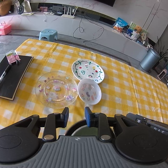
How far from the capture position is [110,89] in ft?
1.308

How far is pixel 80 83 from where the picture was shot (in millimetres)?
332

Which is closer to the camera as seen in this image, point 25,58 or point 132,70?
point 25,58

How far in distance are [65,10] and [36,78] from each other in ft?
4.844

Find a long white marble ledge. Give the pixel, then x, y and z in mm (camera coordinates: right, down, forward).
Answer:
(64,21), at (-283, -936, 1210)

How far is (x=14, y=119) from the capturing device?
217 mm

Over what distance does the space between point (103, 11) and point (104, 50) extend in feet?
2.310

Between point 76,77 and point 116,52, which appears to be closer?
point 76,77

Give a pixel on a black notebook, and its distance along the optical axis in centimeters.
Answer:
[11,77], 26.8 centimeters

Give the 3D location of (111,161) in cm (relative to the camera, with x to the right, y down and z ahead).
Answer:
(1.6, 4.1, 3.7)

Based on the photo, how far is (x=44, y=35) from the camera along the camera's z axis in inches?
40.52

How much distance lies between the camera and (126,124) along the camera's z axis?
0.083 meters

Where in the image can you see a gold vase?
(3, 7)

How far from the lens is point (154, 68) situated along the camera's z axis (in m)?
1.655

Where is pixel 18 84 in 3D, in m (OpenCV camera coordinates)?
(-0.218, -0.001, 0.271)

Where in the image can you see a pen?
(1, 78)

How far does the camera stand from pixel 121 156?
0.040 meters

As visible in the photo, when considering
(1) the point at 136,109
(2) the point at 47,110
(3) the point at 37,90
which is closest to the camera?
(2) the point at 47,110

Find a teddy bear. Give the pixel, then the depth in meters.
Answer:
(137, 29), 1.295 meters

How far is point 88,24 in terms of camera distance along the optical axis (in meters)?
1.240

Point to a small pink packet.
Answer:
(12, 56)

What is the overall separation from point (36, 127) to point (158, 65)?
2.655 meters

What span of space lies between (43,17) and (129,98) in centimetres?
155.3
